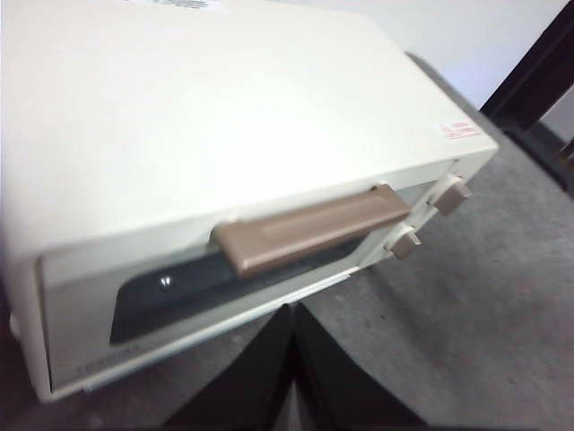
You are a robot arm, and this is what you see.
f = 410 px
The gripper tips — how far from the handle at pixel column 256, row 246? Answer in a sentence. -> Distance from the claw tips to the handle is estimated at 8.3 cm.
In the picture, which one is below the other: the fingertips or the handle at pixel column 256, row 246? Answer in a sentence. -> In the picture, the fingertips are below the handle at pixel column 256, row 246.
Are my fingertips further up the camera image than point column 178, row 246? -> No.
